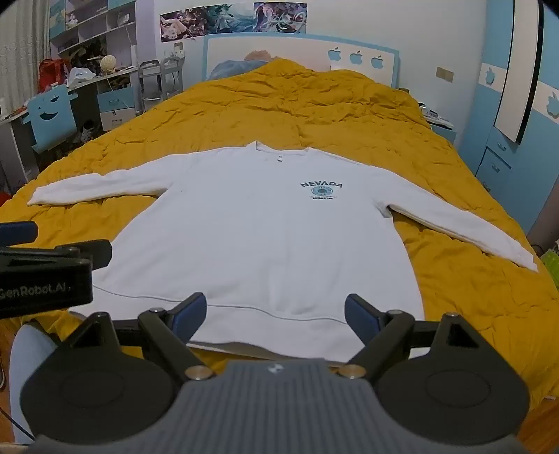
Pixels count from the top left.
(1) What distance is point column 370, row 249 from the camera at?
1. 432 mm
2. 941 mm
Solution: 1
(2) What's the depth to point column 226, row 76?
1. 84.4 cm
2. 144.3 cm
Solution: 2
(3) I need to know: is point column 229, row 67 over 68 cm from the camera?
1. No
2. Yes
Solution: 2
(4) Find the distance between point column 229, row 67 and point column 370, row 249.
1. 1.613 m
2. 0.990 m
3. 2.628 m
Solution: 1
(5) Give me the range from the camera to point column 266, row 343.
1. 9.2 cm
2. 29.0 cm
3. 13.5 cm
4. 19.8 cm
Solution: 2
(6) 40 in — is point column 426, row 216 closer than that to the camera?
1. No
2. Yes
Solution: 2
